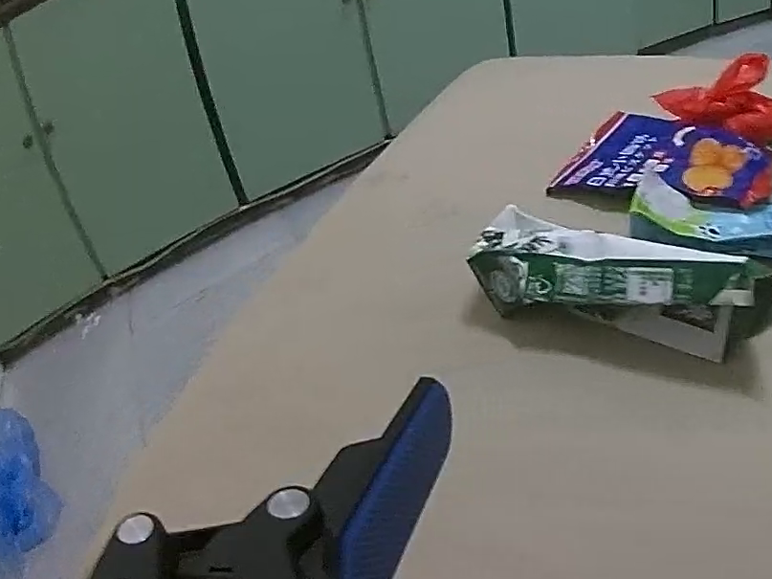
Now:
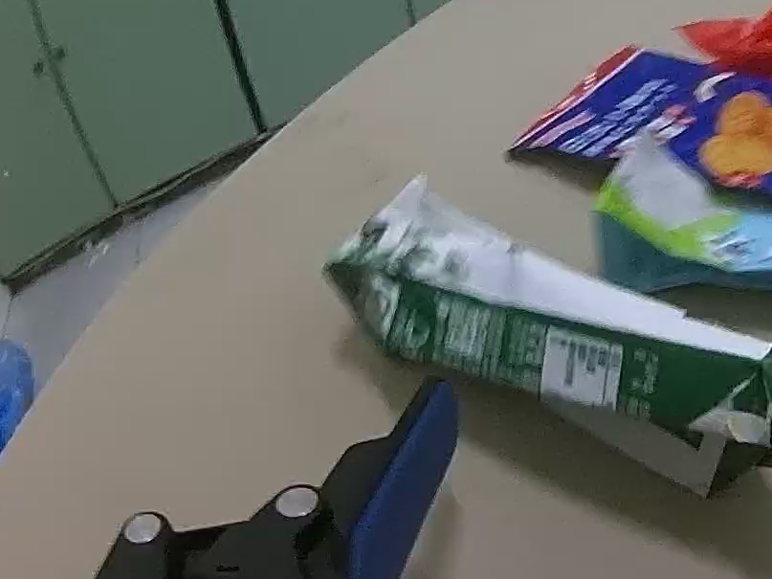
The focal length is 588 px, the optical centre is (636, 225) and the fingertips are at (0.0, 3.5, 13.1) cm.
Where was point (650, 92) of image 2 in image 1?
[639, 143]
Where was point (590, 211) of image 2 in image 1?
[628, 213]
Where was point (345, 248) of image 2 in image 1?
[476, 247]
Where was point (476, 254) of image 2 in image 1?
[575, 236]
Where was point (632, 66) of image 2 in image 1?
[623, 126]
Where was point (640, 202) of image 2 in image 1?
[653, 207]
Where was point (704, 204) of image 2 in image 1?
[690, 208]
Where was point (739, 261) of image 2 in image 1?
[716, 237]
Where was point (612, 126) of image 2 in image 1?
[619, 168]
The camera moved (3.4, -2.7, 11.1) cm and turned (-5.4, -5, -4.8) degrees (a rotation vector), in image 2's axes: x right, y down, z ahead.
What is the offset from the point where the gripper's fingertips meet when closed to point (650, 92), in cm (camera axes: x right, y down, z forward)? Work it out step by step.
Same point in image 1: (639, 143)
Lens distortion: small
Without the rotation = (639, 143) rotated by (5.4, 5, 4.8) degrees = (700, 88)
Parallax in x = 700 − 650 = 50 px
Pixels from centre = 700 − 636 = 64 px
Depth = (focal length × move right − pixels from centre × move ahead) ÷ parallax = (588 × 3.4 − 64 × 11.1) ÷ 50 = (1999.2 − 710.4) ÷ 50 = 1288.8 ÷ 50 = 25.8 cm
Right of the camera ≈ 0.6 cm
Down from the camera ≈ -6.0 cm
From the fingertips = (right, down, depth) − fingertips = (0.6, -6.0, 25.8) − (0.0, 3.5, 13.1) = (0.6, -9.5, 12.7) cm
If I closed now, would that point be between the fingertips? no
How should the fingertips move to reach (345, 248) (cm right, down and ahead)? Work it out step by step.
Same point in image 1: (476, 247)
Lens distortion: too large to triangulate
Depth ≈ 15.7 cm
Right of the camera ≈ -8.5 cm
Down from the camera ≈ 0.7 cm
From the fingertips = (right, down, depth) − fingertips = (-8.5, 0.7, 15.7) − (0.0, 3.5, 13.1) = (-8.5, -2.8, 2.6) cm
If I closed now, would that point be between the fingertips? no
